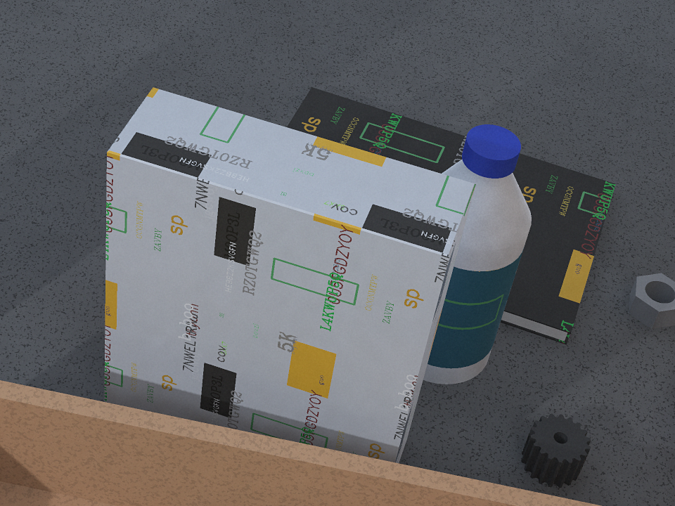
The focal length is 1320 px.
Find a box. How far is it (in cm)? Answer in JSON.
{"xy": [272, 277], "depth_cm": 63.7}
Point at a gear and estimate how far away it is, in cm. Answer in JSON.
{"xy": [555, 450], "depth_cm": 75.0}
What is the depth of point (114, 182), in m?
0.63
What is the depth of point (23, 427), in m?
0.68
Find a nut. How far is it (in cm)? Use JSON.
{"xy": [650, 307], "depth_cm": 85.5}
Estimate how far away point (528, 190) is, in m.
0.93
